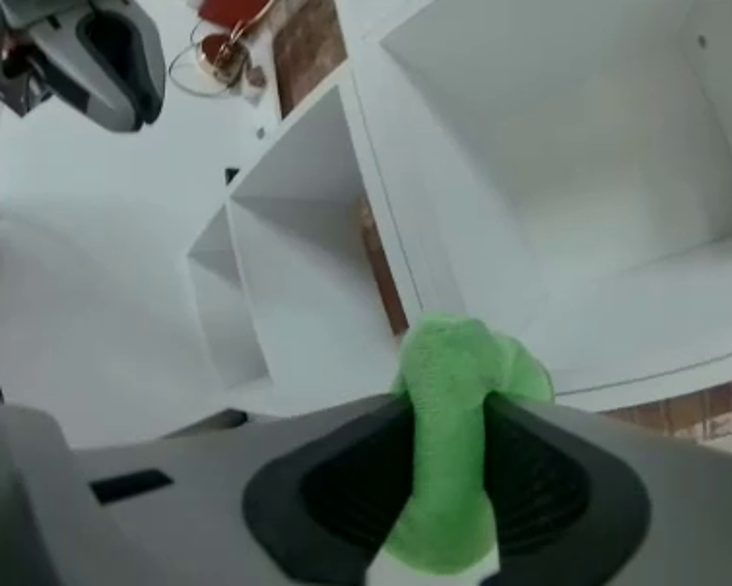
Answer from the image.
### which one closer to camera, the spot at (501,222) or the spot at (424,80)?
The spot at (424,80).

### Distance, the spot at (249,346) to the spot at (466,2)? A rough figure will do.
65 centimetres.

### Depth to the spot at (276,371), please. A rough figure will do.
39 centimetres.

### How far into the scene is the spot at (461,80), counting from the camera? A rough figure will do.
23 centimetres.

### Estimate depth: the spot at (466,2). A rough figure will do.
14 centimetres.

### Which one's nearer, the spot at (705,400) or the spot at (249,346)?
The spot at (705,400).

